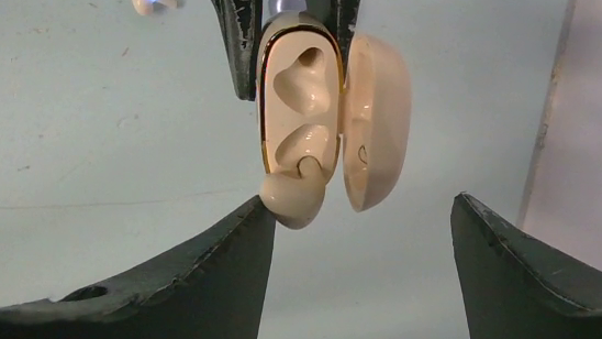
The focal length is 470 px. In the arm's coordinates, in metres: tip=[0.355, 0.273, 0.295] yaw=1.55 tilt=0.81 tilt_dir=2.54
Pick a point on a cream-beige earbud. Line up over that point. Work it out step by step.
Cream-beige earbud: pixel (293, 196)
Where the gripper would land: (191, 100)
Gap right in the image ~ -0.025 m (measured in the arm's xy plane; from this camera angle, the point appears right of the landing spot)
Gap up in the image ~ 0.008 m (measured in the arm's xy plane; from this camera angle, the point appears below the landing spot)
Image right, in the arm's axes = (cos(yaw), sin(yaw)) = (cos(1.55), sin(1.55)) = (0.021, 1.000)
Image up, in the arm's axes = (-sin(yaw), cos(yaw)) = (-1.000, 0.021)
Move = gap right * image right + gap up * image up = -0.025 * (0.021, 1.000) + 0.008 * (-1.000, 0.021) = (-0.009, -0.025) m
Target = tip + move = (0.355, 0.273) + (-0.009, -0.025) = (0.346, 0.248) m
Length of the move = sqrt((-0.009)**2 + (-0.025)**2) = 0.027 m
Lined up already (within 0.02 m)? 0.027 >= 0.02, so no
